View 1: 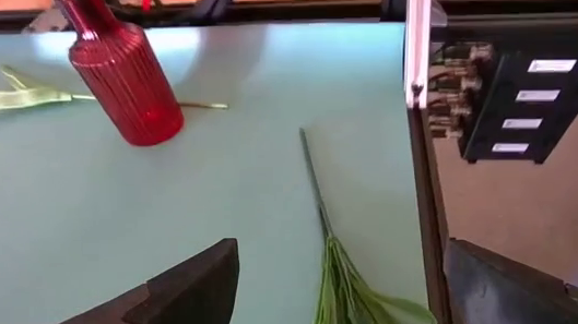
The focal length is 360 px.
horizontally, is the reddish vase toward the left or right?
left
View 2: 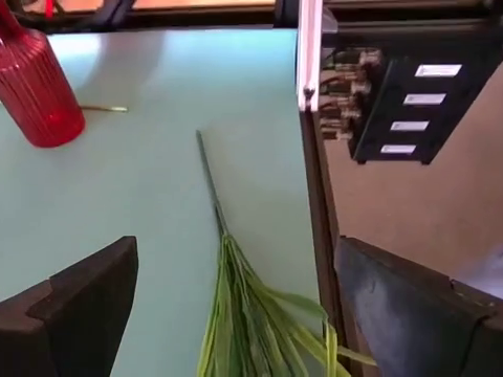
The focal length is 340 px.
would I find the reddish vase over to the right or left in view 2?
left
